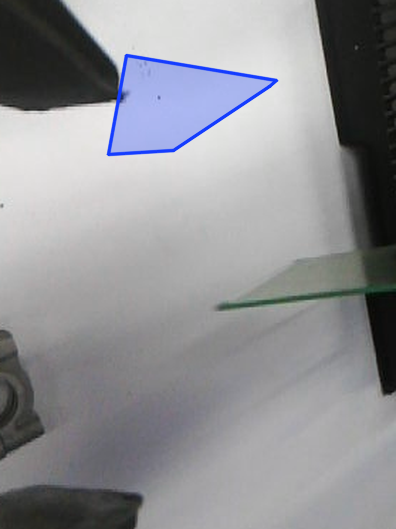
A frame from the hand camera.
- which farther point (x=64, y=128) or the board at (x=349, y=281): point (x=64, y=128)
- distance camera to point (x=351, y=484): 46.6 centimetres
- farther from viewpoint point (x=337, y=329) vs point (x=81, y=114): point (x=337, y=329)
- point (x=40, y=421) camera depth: 32.5 centimetres
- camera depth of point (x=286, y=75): 39.1 centimetres
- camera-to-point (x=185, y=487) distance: 38.9 centimetres
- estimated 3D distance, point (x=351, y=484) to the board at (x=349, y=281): 32.2 centimetres
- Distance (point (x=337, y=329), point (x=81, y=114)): 21.1 centimetres
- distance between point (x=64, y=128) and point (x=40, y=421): 13.3 centimetres
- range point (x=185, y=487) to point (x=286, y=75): 23.5 centimetres
